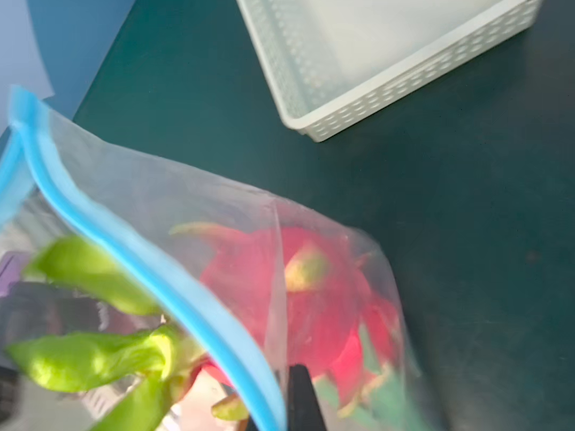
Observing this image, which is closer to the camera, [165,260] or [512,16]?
[165,260]

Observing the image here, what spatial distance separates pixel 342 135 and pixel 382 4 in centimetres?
15.0

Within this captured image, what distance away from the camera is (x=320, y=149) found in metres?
0.414

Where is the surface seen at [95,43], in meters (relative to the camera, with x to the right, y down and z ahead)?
(-0.341, -0.285, 0.602)

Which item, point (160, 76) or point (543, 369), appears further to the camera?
point (160, 76)

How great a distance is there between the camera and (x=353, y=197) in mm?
392

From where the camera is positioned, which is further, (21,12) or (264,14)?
(21,12)

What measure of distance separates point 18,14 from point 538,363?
2.453 feet

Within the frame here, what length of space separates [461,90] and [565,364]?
24.1 cm

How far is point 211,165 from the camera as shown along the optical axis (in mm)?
467

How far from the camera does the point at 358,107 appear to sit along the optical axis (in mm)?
367

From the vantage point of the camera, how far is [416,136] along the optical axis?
1.238ft

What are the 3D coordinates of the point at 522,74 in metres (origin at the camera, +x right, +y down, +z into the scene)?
(0.223, -0.127, 0.350)

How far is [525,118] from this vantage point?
34.3 cm

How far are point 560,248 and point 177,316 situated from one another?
1.129ft

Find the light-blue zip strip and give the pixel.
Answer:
(144,265)

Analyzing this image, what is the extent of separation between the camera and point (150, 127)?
518 millimetres

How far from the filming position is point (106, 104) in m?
0.564
